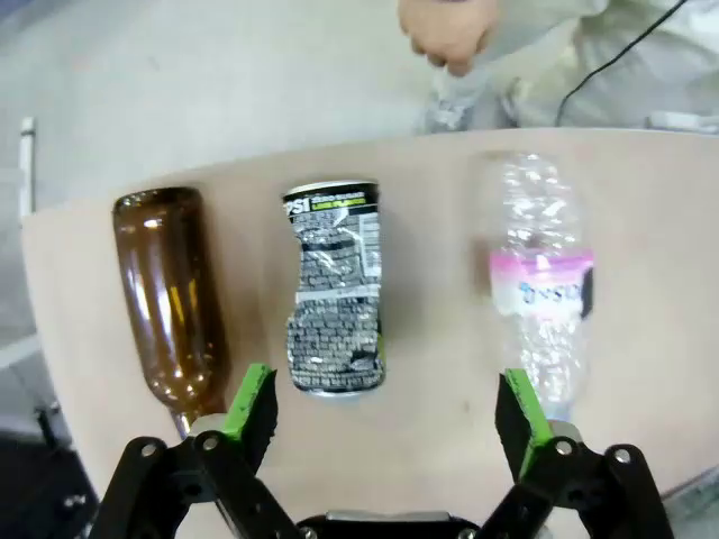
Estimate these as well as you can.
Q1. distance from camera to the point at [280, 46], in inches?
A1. 41 inches

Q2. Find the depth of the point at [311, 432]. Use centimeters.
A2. 26 centimeters

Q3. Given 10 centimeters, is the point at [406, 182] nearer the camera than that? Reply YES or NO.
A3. NO

